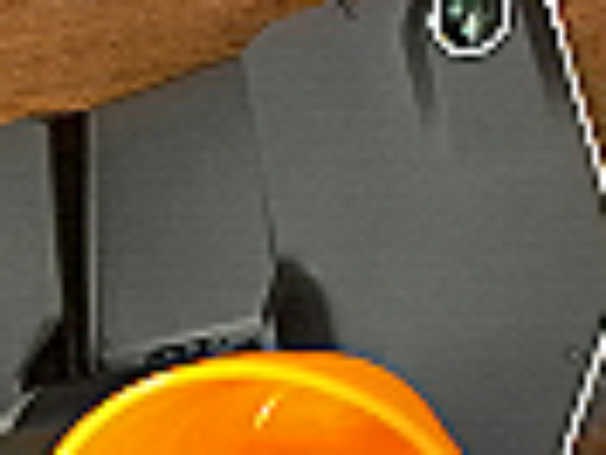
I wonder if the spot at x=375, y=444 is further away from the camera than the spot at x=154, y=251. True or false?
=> False.
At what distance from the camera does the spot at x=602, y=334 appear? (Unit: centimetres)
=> Estimated at 36.1 centimeters.
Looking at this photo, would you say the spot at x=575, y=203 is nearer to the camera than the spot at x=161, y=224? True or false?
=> True.
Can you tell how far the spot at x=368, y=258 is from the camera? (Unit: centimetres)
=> Close to 42.9 centimeters.
